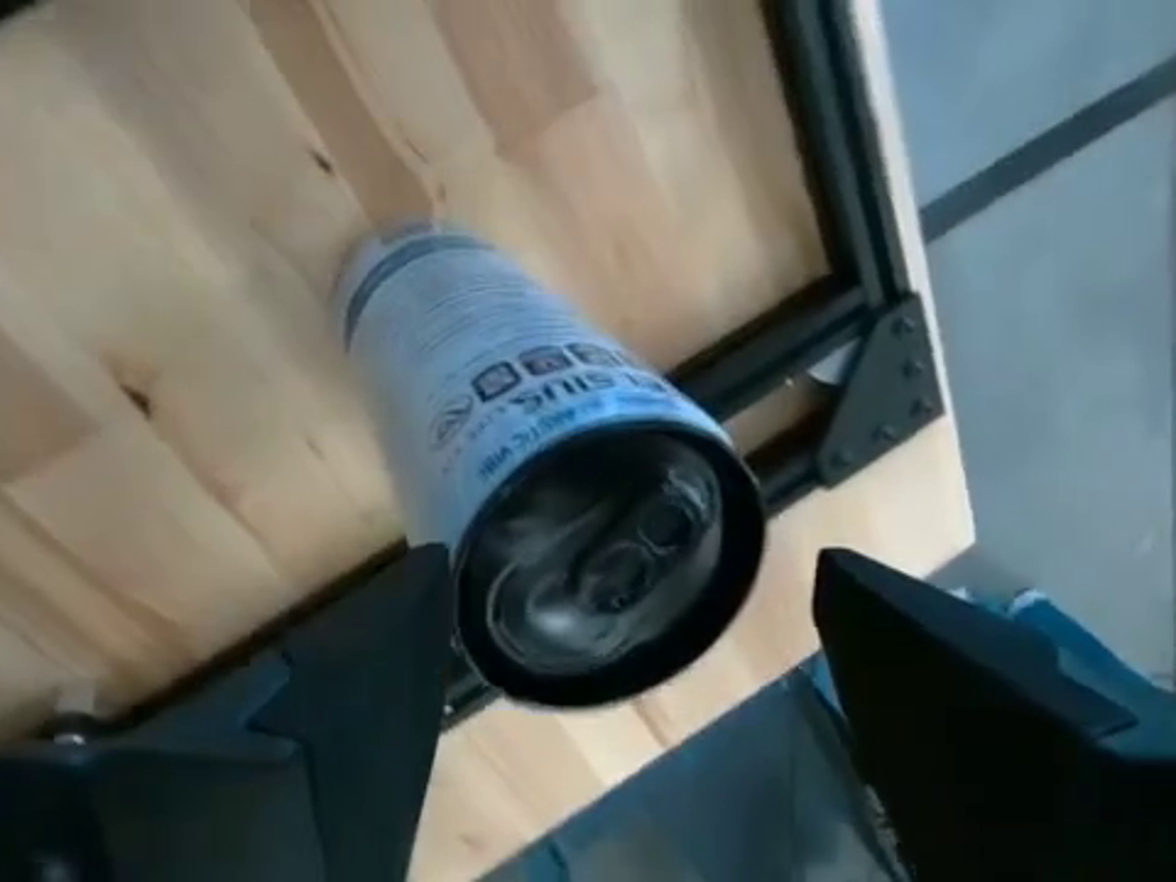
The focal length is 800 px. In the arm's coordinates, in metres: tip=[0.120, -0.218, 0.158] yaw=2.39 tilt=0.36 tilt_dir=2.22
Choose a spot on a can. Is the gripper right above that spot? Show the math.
Can: at (576, 486)
Spot straight below the gripper: (605, 516)
Offset right in the image ≈ -0.005 m
Offset up in the image ≈ 0.006 m
Image right, in the arm's axes = (cos(yaw), sin(yaw)) = (cos(2.39), sin(2.39)) = (-0.731, 0.683)
Image up, in the arm's axes = (-sin(yaw), cos(yaw)) = (-0.683, -0.731)
Move = offset right × image right + offset up × image up = -0.005 × (-0.731, 0.683) + 0.006 × (-0.683, -0.731) = (0.000, -0.008) m
Target = tip + move = (0.120, -0.218) + (0.000, -0.008) = (0.120, -0.226) m
Distance to move = √(0.000² + (-0.008)²) = 0.008 m
Lined up (within 0.02 m)? 0.008 < 0.02, so yes
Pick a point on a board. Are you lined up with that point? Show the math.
Board: at (86, 187)
Spot straight below the gripper: (605, 516)
Offset right in the image ≈ -0.089 m
Offset up in the image ≈ 0.038 m
Image right, in the arm's axes = (cos(yaw), sin(yaw)) = (cos(2.39), sin(2.39)) = (-0.731, 0.683)
Image up, in the arm's axes = (-sin(yaw), cos(yaw)) = (-0.683, -0.731)
Move = offset right × image right + offset up × image up = -0.089 × (-0.731, 0.683) + 0.038 × (-0.683, -0.731) = (0.039, -0.089) m
Target = tip + move = (0.120, -0.218) + (0.039, -0.089) = (0.159, -0.307) m
Distance to move = √(0.039² + (-0.089)²) = 0.097 m
Lined up (within 0.02 m)? 0.097 ≥ 0.02, so no
